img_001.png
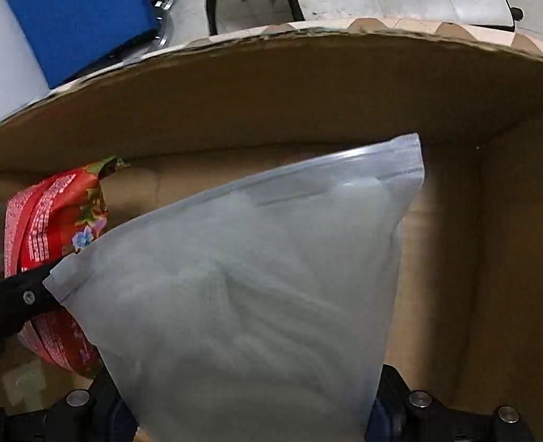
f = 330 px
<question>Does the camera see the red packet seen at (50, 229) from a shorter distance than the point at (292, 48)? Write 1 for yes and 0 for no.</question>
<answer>0</answer>
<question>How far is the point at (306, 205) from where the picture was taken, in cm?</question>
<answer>approx. 7.5 centimeters</answer>
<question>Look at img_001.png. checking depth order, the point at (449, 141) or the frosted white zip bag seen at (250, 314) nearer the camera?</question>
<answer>the frosted white zip bag seen at (250, 314)</answer>
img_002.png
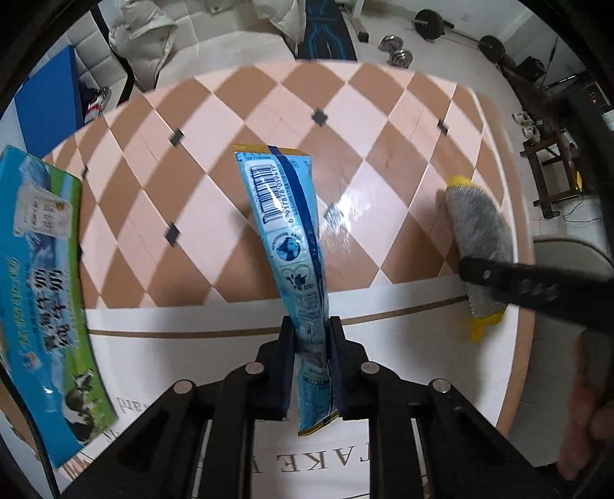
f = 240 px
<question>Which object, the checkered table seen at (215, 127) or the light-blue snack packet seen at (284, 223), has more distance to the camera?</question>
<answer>the checkered table</answer>
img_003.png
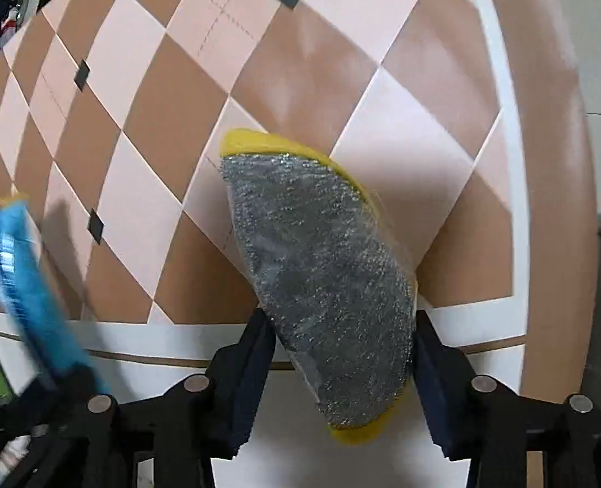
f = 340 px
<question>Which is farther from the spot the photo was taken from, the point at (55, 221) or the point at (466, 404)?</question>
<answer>the point at (55, 221)</answer>
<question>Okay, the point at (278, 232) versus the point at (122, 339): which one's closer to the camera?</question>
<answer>the point at (278, 232)</answer>
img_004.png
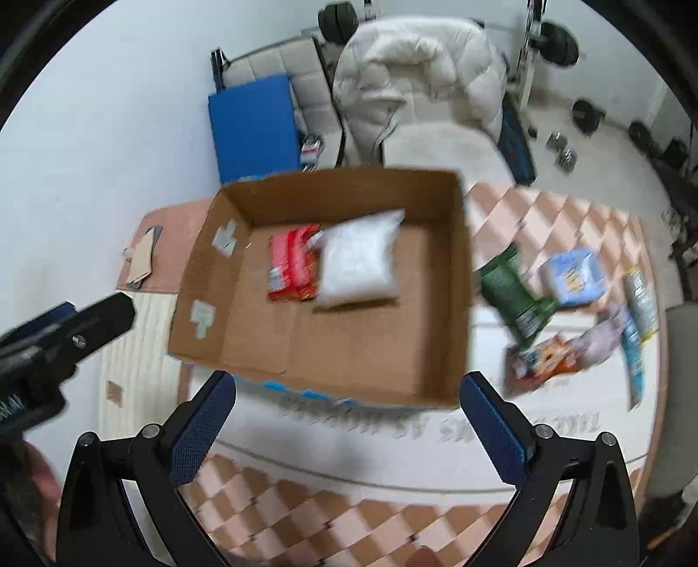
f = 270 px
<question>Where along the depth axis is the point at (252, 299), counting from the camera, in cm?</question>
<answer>approx. 39.3 centimeters</answer>
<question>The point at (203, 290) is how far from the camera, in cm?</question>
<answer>approx. 34.0 centimeters</answer>
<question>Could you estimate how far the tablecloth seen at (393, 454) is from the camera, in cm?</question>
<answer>approx. 29.2 centimeters</answer>
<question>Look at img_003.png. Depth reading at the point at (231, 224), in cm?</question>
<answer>approx. 13.0 centimeters</answer>
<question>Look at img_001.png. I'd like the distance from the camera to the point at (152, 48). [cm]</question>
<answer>approx. 54.3 centimeters</answer>
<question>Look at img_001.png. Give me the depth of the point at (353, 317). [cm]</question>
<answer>approx. 7.6 centimeters</answer>
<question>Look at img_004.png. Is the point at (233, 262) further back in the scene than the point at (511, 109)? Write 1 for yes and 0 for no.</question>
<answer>0</answer>
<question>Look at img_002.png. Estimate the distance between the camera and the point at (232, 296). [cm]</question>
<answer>approx. 15.6 centimeters</answer>
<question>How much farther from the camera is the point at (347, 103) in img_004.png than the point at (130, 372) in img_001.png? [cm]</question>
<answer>67.2 centimeters</answer>
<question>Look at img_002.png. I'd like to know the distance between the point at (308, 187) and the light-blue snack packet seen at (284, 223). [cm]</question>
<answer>approx. 2.0 centimeters</answer>
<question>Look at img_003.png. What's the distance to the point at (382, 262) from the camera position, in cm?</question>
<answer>approx. 9.5 centimeters</answer>
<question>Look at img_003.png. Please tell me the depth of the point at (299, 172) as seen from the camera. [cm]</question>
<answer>approx. 9.5 centimeters</answer>
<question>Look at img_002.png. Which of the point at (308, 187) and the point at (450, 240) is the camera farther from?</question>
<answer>the point at (450, 240)</answer>
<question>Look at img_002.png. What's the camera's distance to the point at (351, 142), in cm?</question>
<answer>approx. 16.3 centimeters</answer>
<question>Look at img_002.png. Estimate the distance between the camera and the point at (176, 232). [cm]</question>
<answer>approx. 15.3 centimeters</answer>
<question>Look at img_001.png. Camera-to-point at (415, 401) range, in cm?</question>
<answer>approx. 7.2 centimeters</answer>
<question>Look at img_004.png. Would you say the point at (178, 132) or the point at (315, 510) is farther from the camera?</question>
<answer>the point at (178, 132)</answer>
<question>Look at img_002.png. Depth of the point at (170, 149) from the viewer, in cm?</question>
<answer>approx. 15.3 centimeters</answer>
